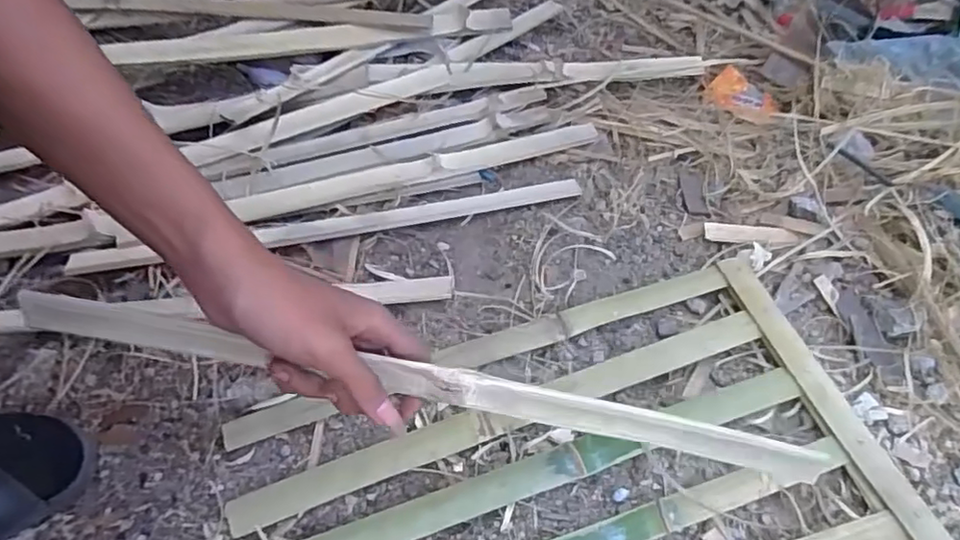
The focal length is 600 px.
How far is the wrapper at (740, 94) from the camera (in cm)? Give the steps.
Opposite edges: (713, 78), (767, 121)
True size: about 8.7 cm
Size in pixels = sqrt((767 - 713)^2 + (121 - 78)^2) = 69 px
Depth = focal length * true size / size in pixels = 600 * 8.7 / 69 = 75.7 cm
